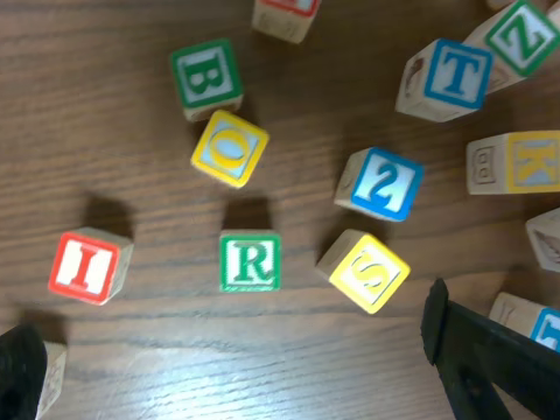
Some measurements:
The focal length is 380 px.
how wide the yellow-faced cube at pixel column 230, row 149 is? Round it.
3 cm
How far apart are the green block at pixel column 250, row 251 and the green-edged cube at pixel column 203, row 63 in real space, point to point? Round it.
9 cm
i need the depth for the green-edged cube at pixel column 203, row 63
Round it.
18 cm
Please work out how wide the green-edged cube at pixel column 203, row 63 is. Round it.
3 cm
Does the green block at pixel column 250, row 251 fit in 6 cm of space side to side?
yes
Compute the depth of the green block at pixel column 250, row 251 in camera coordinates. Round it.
19 cm
